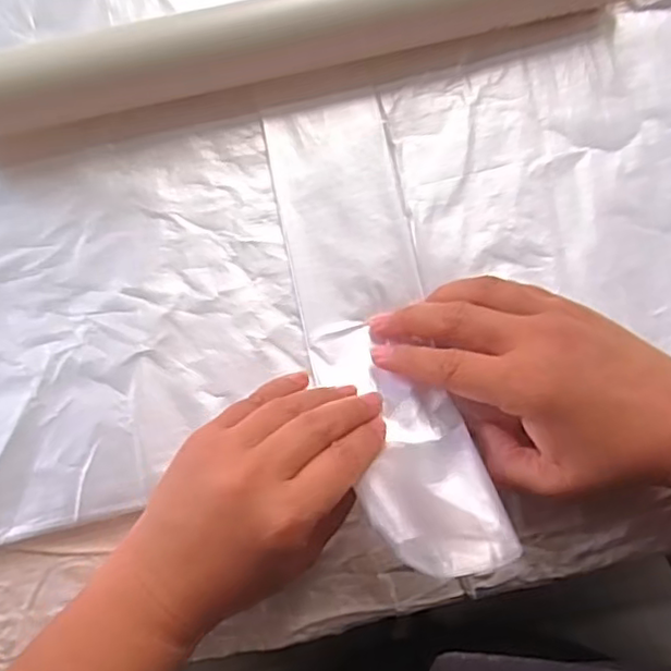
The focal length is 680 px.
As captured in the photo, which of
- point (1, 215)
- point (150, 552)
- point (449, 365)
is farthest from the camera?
point (1, 215)

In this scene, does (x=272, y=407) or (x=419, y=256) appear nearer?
(x=272, y=407)

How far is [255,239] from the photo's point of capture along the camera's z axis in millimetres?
346

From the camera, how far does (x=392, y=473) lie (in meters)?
0.290

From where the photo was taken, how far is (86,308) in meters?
0.335

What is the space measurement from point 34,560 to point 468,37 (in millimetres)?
347

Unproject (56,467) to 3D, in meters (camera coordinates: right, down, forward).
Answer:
(-0.133, 0.063, 0.315)

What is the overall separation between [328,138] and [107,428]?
0.613 ft

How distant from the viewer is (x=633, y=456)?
0.934ft

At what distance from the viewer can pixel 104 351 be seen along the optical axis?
1.081 ft

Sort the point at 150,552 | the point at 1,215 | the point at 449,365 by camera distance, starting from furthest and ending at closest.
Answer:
the point at 1,215 → the point at 449,365 → the point at 150,552

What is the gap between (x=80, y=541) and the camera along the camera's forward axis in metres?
0.319

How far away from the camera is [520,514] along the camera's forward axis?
0.326m

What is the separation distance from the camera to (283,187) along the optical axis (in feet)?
1.151

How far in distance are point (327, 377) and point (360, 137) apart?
0.129 metres

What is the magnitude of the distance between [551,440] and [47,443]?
0.762ft

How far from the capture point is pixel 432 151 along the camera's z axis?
0.359 metres

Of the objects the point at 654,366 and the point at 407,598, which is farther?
the point at 407,598

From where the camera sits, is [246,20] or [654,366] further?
[246,20]

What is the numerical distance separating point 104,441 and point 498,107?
0.870 ft

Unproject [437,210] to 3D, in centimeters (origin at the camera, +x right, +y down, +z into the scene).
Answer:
(5.2, -6.5, 35.4)

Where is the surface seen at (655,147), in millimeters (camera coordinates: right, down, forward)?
(165, -98, 361)

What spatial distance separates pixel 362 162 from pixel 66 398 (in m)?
0.192
